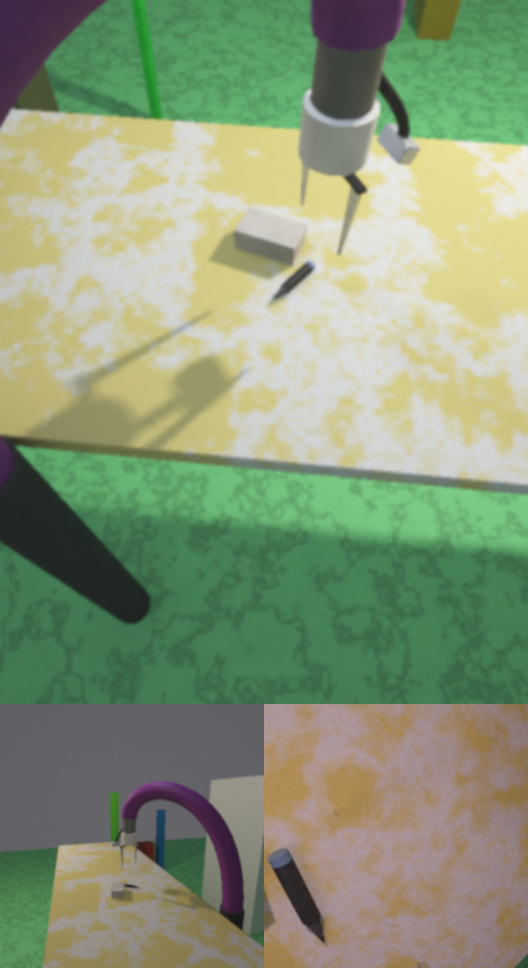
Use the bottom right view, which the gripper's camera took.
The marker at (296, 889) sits 184 mm from the camera.
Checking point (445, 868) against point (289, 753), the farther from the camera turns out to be point (445, 868).
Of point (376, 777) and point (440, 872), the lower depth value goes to point (376, 777).
